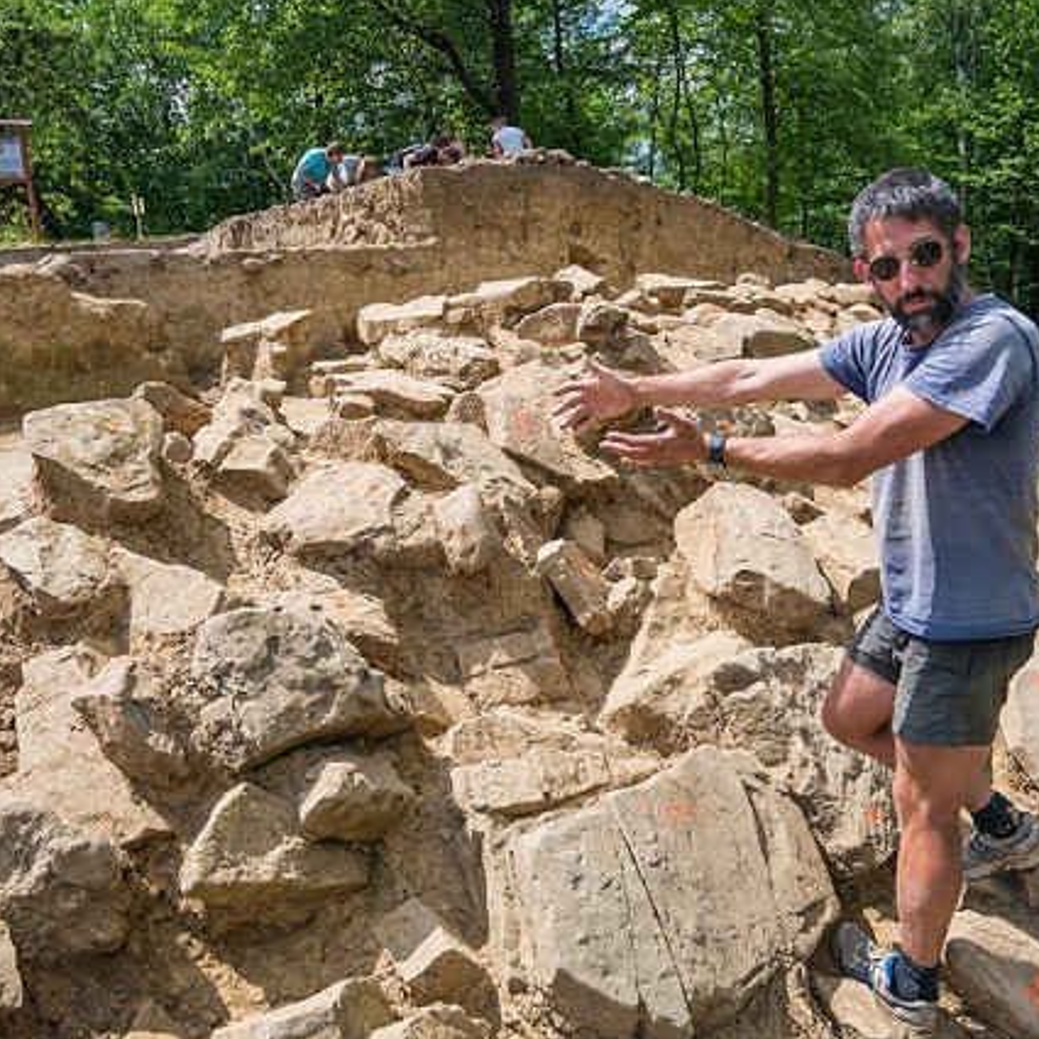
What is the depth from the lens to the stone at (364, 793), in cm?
245.7
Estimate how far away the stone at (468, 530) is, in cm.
338.7
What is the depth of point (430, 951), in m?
2.320
